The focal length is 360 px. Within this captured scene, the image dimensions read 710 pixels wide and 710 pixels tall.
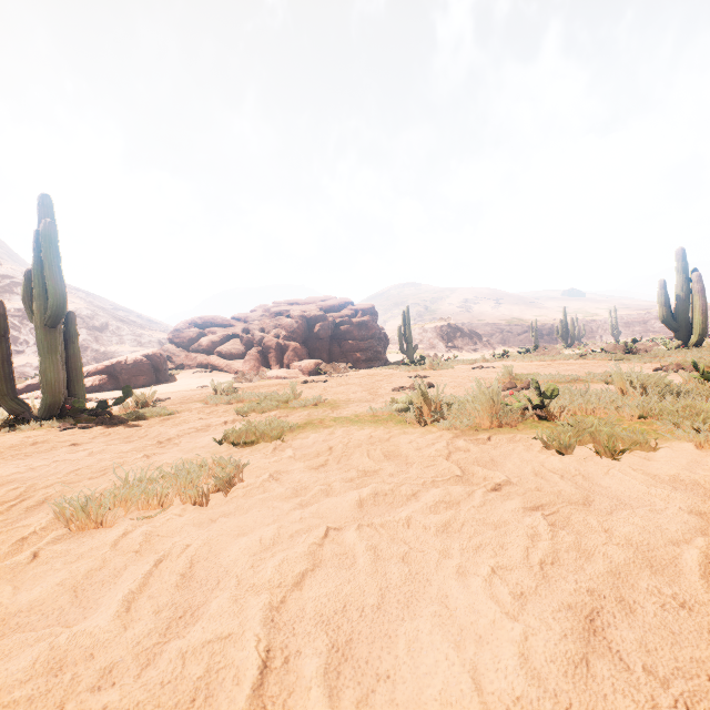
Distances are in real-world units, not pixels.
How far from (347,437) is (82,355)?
4573 centimetres

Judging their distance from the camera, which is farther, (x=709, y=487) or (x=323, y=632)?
(x=709, y=487)

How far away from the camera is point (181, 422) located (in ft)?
15.0

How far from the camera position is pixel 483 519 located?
1338mm

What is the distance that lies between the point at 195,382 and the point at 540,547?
1464 cm

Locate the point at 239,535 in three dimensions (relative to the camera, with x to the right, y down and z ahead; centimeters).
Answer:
(-46, 72, 142)

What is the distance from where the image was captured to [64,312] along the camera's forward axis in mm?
5461

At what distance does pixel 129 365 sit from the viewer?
13.2 meters

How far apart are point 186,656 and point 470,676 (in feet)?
2.04

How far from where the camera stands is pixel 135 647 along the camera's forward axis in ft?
2.83

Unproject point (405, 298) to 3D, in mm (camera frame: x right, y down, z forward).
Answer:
(10975, -12181, 77188)

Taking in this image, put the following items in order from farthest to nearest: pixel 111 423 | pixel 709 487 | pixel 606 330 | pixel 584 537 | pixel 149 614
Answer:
pixel 606 330
pixel 111 423
pixel 709 487
pixel 584 537
pixel 149 614

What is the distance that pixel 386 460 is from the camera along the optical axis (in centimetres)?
227

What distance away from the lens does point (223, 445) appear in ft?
9.76

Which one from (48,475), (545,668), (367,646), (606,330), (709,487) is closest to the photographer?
(545,668)

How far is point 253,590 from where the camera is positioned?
103 cm

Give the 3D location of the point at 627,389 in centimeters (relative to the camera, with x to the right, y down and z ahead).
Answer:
(250, 32, 326)

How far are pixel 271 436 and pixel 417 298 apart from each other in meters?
74.8

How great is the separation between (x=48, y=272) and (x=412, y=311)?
6760cm

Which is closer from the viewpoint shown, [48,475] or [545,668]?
[545,668]

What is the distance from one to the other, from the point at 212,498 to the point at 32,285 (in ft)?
19.5

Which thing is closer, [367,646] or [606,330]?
[367,646]

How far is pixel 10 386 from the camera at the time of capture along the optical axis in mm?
5754
